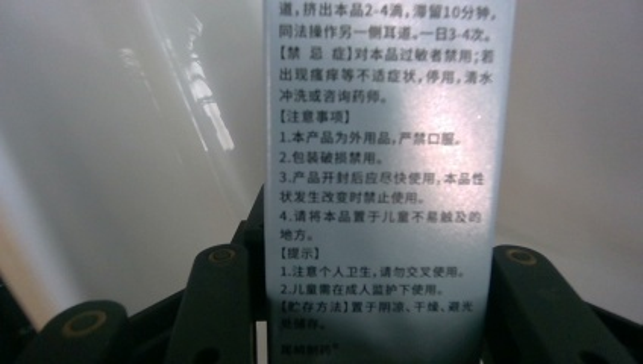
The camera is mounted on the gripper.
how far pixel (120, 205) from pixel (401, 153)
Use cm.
20.4 centimeters
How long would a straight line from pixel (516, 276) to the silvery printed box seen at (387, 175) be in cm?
3.4 centimeters
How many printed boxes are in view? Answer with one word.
One
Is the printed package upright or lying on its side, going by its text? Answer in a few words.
Upright
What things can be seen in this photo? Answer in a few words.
A printed box and black gripper fingers
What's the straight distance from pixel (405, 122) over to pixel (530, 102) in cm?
19.8 centimeters
